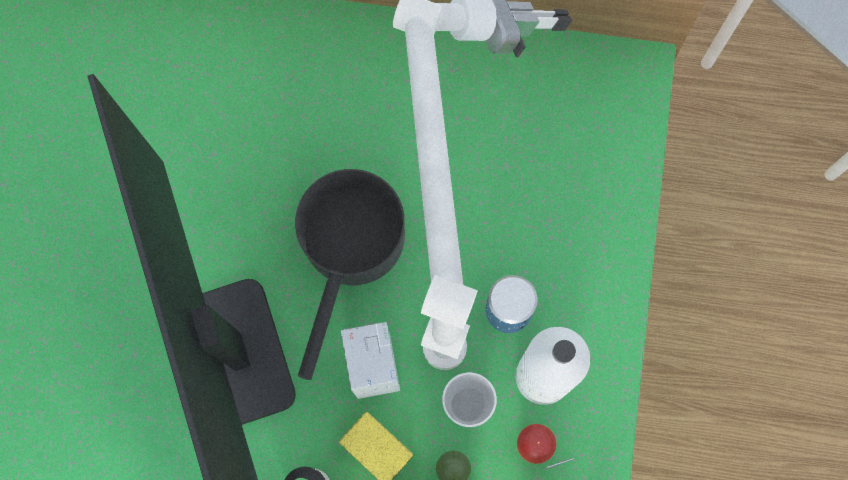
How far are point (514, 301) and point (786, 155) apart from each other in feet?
3.857

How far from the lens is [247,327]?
1.842 meters

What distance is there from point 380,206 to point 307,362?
310mm

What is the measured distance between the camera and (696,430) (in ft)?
8.253

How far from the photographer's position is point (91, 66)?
1.954 meters

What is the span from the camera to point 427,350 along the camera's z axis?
5.924ft

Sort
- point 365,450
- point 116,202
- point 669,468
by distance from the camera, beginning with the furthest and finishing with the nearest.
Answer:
point 669,468 → point 116,202 → point 365,450

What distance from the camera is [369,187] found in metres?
1.882

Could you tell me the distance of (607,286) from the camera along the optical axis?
186.0 cm

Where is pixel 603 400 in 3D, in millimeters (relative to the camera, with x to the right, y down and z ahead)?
(282, 252, 1820)

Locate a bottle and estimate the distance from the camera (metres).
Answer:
(552,365), 1.555 metres

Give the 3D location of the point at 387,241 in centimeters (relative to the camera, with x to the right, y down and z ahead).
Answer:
(-5.9, 0.2, 187.7)

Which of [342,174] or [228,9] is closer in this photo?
[342,174]

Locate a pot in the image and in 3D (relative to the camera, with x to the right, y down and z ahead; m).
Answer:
(347, 239), at (-0.124, -0.001, 1.878)

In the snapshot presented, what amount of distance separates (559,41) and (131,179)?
0.817m

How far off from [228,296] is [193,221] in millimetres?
142

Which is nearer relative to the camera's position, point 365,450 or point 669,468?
point 365,450

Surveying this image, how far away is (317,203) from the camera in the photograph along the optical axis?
1889 millimetres

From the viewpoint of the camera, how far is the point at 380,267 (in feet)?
5.861
